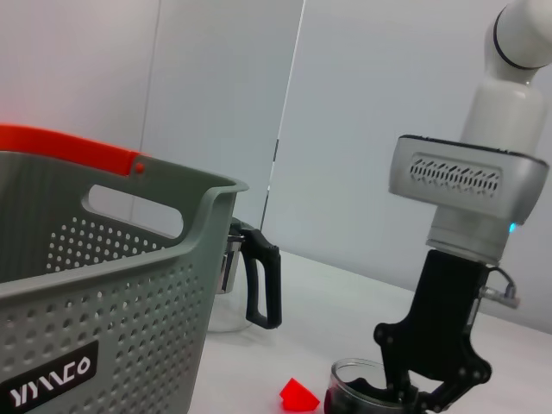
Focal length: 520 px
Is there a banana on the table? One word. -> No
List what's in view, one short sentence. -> A gray perforated basket with a red strip on its rim, a pot with a black handle, a small red block, a clear glass container and a white robot arm with a black gripper are in view.
Guess how far the spot located at (357,387) is from the lens. Reply in plain English. -> The depth is 44.2 centimeters.
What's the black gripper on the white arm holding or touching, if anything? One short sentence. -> It's at the rim of a small clear glass container with something dark inside.
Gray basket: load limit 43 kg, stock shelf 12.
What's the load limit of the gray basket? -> 43 kg
